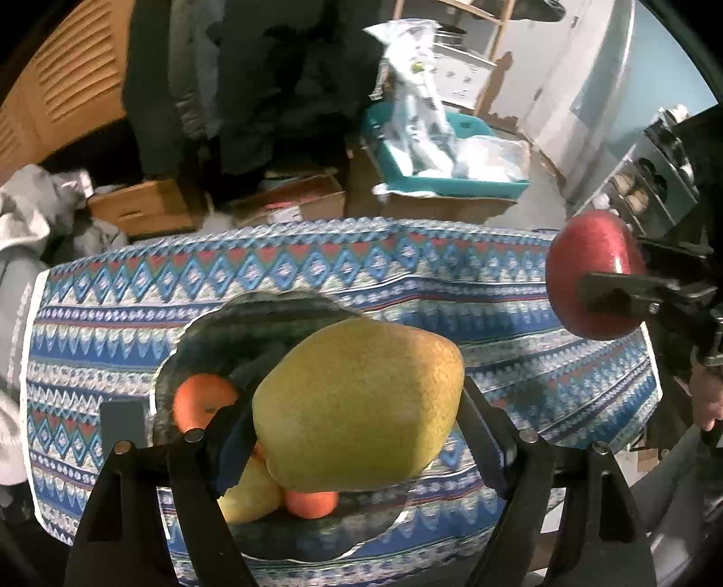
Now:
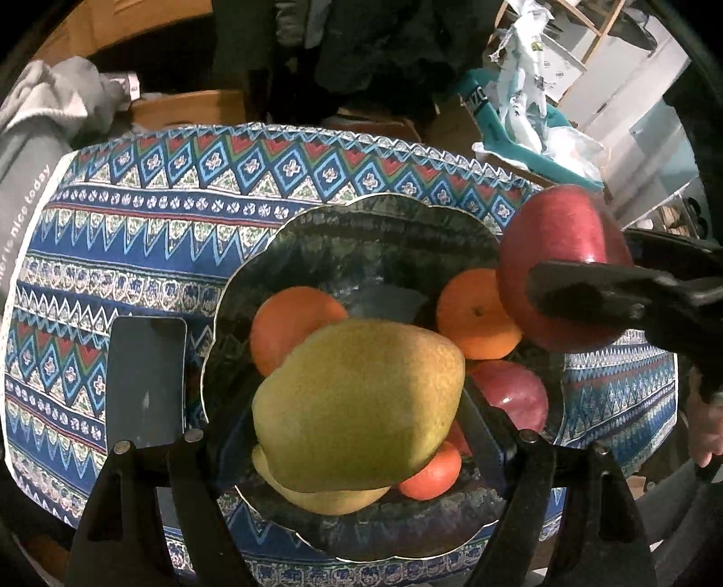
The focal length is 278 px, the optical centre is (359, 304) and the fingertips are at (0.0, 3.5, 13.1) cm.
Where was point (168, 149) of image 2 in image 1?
[110, 272]
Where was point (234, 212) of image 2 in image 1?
[161, 318]
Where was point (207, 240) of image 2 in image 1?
[148, 341]
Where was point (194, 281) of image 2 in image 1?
[146, 372]
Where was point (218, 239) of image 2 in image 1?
[155, 340]
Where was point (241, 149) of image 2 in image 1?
[157, 266]
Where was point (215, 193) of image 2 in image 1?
[147, 305]
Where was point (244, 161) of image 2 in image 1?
[162, 276]
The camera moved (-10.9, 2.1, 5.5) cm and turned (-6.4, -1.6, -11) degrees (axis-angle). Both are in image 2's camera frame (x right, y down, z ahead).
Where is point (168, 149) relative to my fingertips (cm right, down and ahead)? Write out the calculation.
Same point in image 1: (110, 272)
Lens distortion: too large to triangulate
Depth by eye ≈ 18.6 cm
Right of the camera ≈ -18.2 cm
Down from the camera ≈ -14.7 cm
Offset = (right, down, depth) − fingertips = (-18.2, -14.7, 18.6) − (0.0, 3.5, 13.1) = (-18.2, -18.2, 5.5) cm
Is that point where the fingertips would close? no
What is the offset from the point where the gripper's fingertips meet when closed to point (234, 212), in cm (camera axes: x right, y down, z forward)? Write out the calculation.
Same point in image 1: (161, 318)
Lens distortion: too large to triangulate
Depth by eye ≈ 20.3 cm
Right of the camera ≈ -10.3 cm
Down from the camera ≈ -7.6 cm
Offset = (right, down, depth) − fingertips = (-10.3, -7.6, 20.3) − (0.0, 3.5, 13.1) = (-10.3, -11.1, 7.2) cm
Is that point where the fingertips would close? no
